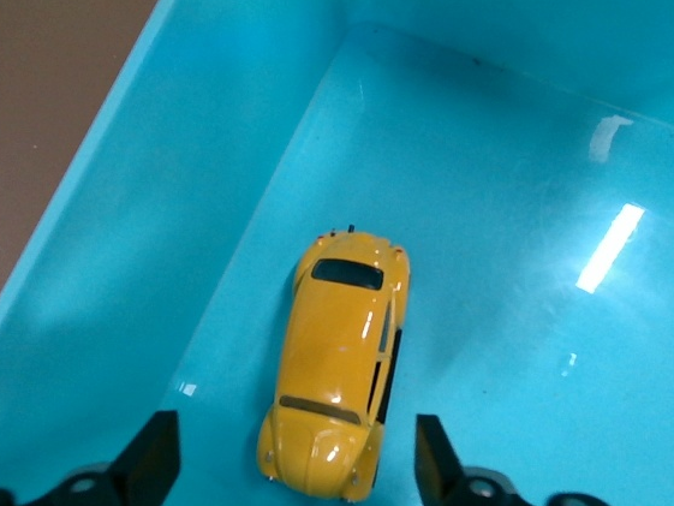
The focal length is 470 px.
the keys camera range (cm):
Keys not visible
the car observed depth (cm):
16
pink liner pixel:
Not in frame
